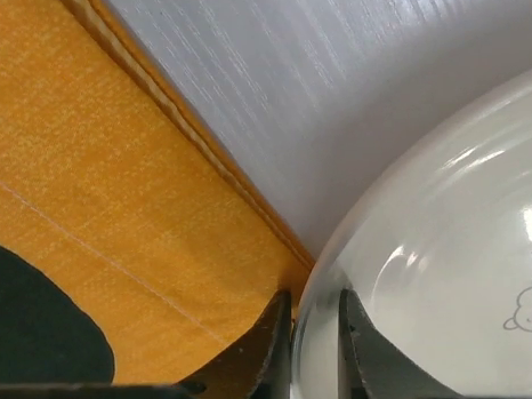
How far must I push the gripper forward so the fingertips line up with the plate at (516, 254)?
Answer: around 0.7cm
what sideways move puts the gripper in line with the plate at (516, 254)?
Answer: right 6.5cm
